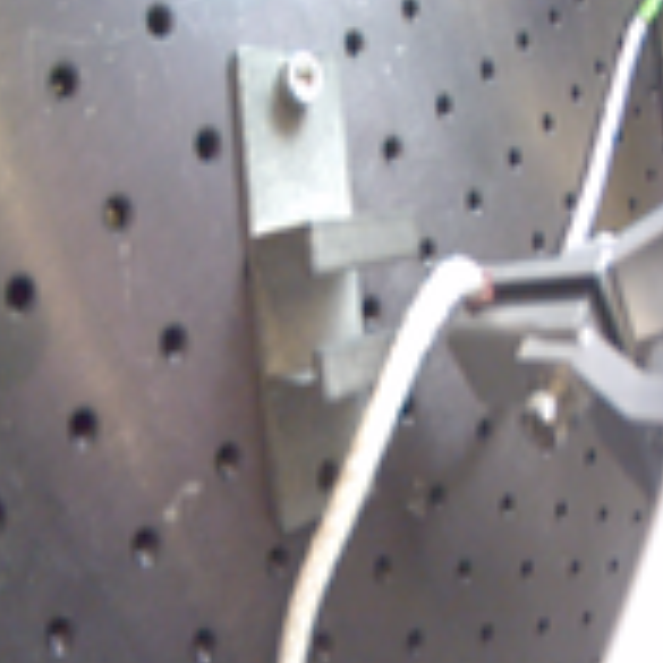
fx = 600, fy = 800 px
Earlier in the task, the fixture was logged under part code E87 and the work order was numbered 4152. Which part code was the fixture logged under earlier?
The fixture was logged under part code E87.
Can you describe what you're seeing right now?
I see a dark perforated board with a grey metal bracket screwed to it, a white cable in front, and more metal parts on the right.
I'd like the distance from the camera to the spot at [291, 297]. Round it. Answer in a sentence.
Seen from the camera, the spot at [291, 297] lies at a depth of 14 centimetres.
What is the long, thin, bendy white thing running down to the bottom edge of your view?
A white cable.
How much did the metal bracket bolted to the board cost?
I can't tell its price from the photo.
